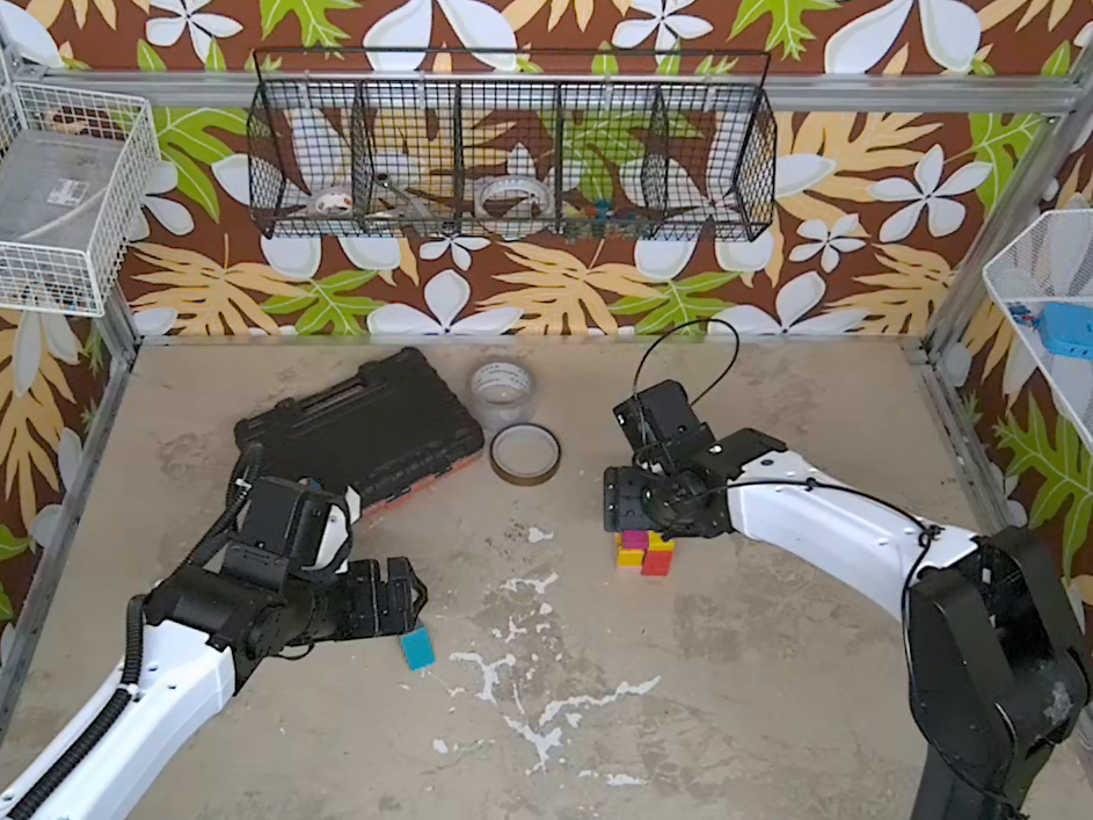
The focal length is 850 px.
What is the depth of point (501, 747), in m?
0.868
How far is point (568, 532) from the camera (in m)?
1.030
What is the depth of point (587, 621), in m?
0.959
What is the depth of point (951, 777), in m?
0.549
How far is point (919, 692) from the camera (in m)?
0.525
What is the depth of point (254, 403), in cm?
115.4
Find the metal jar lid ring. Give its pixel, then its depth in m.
(518, 447), 1.105 m
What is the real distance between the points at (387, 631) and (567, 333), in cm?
65.1
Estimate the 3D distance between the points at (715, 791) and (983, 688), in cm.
41.6
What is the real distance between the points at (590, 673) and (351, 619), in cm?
31.1
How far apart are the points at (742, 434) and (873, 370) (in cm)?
61.7
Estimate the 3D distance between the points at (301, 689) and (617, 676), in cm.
33.8
